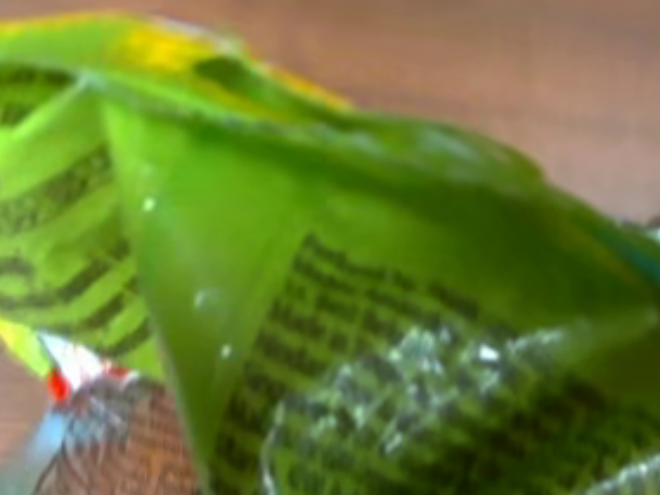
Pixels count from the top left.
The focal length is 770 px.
[INFO] sensor-to-spot at [554, 24] distance (cm): 43.4
[INFO] the spot at [273, 48] range from camera (cm): 38.7
[INFO] the spot at [296, 48]–the spot at [462, 13] distance (cm): 9.8
[INFO] 3D distance between the spot at [36, 399] and the spot at [426, 5] (cm): 28.3
[INFO] straight-line distance the spot at [273, 48] to the spot at [554, 24] (cm): 16.8
[INFO] the spot at [36, 399] distance to camera (cm): 37.3
[INFO] depth reading for the spot at [296, 48] (cm): 39.1
[INFO] distance camera to the spot at [426, 5] (cm): 40.9
